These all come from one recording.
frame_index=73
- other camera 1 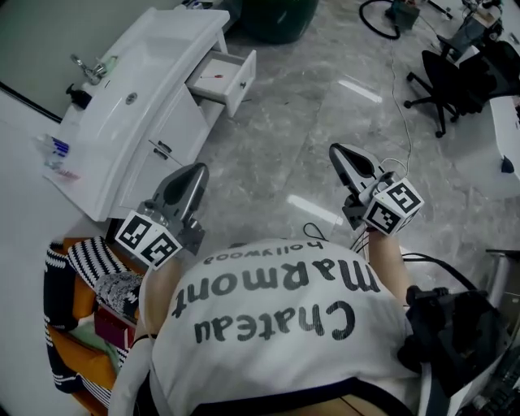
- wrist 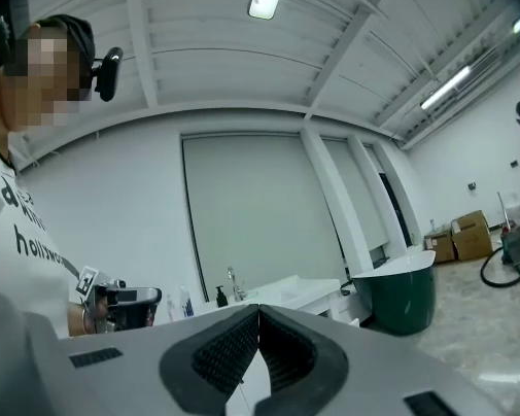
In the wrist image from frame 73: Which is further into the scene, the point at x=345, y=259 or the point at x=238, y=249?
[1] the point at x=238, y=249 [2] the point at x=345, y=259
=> [2] the point at x=345, y=259
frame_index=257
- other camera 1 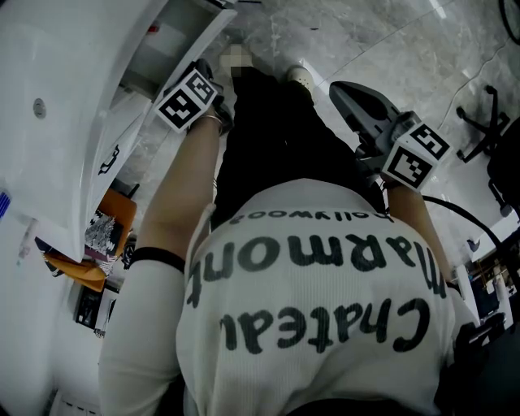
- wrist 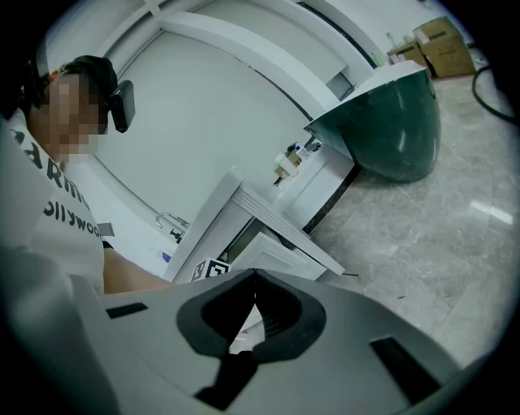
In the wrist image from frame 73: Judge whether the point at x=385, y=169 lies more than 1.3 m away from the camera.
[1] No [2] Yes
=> [2] Yes
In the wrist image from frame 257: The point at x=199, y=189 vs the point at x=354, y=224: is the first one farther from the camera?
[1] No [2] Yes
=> [2] Yes
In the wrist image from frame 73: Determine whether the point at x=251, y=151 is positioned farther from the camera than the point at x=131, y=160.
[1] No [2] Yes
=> [2] Yes
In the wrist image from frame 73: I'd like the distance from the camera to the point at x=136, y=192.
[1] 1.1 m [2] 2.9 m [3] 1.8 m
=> [1] 1.1 m
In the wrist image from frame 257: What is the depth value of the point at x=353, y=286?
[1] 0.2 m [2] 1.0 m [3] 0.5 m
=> [3] 0.5 m
